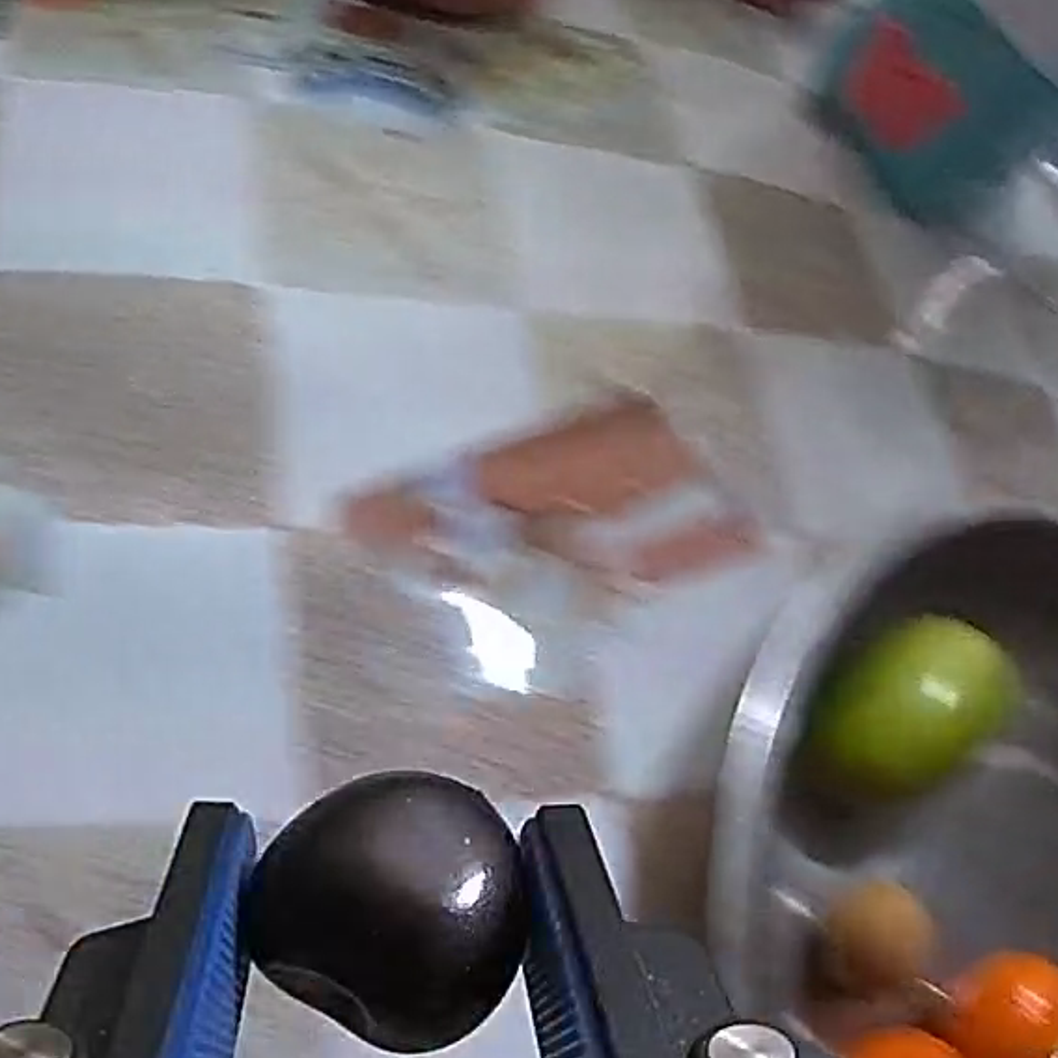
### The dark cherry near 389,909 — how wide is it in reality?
27 millimetres.

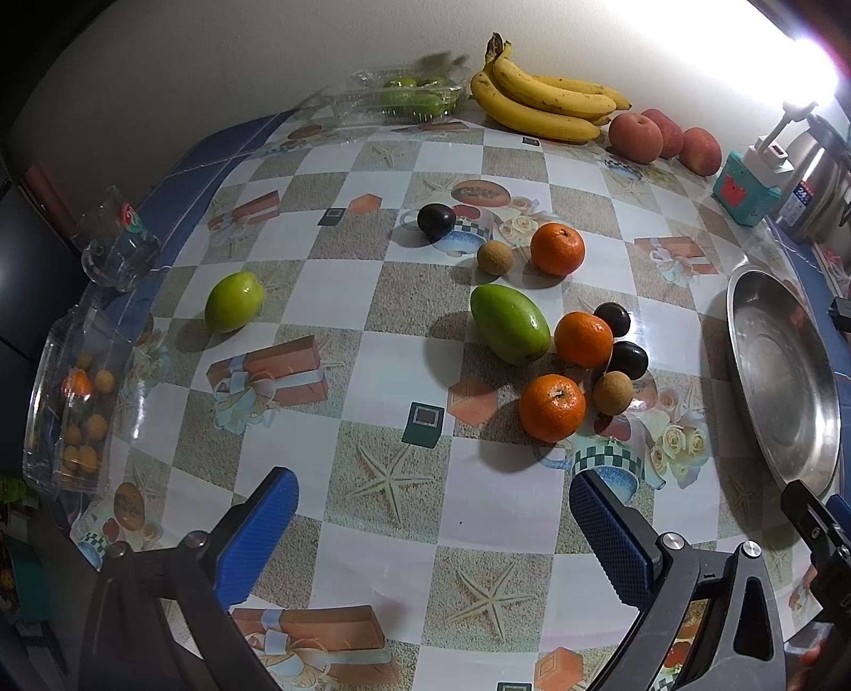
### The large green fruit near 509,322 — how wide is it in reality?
36 millimetres.

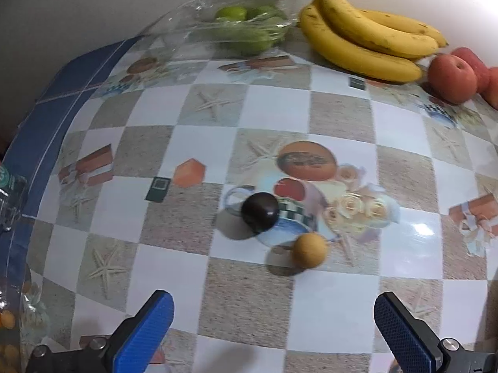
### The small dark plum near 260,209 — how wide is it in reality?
28 millimetres.

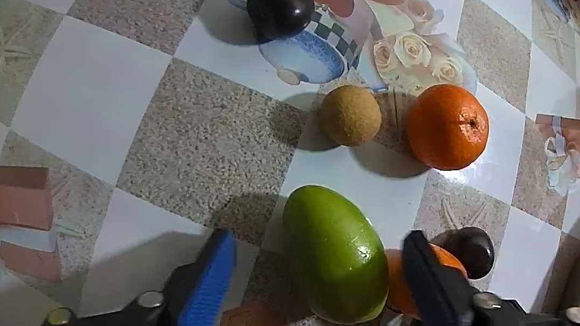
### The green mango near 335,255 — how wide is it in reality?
34 millimetres.

